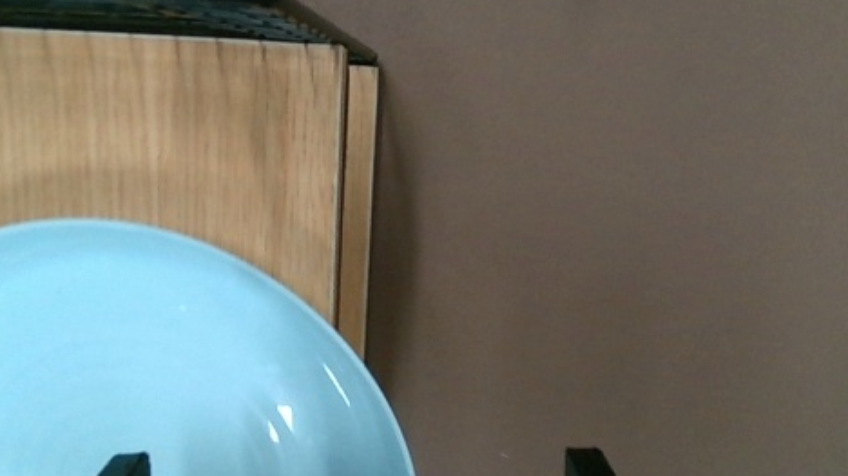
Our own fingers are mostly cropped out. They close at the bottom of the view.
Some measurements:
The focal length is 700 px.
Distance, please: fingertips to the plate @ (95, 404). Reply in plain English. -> The plate @ (95, 404) sits 9.1cm from the gripper's fingertips.
